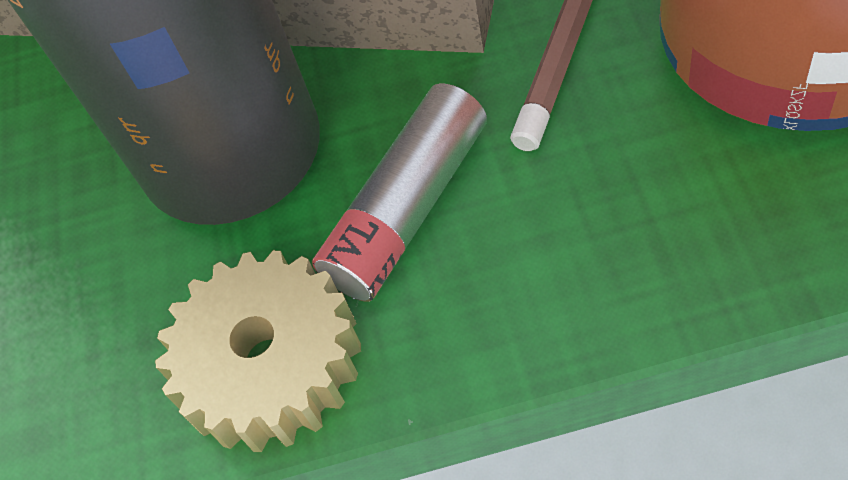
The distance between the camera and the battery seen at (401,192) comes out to 11 in.
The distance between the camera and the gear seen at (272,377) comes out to 11 in.
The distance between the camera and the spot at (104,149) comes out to 13 in.
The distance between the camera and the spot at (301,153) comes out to 12 in.
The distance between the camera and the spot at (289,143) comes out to 12 in.
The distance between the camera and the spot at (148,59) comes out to 10 in.
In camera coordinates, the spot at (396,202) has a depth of 11 in.
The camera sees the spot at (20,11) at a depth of 9 in.
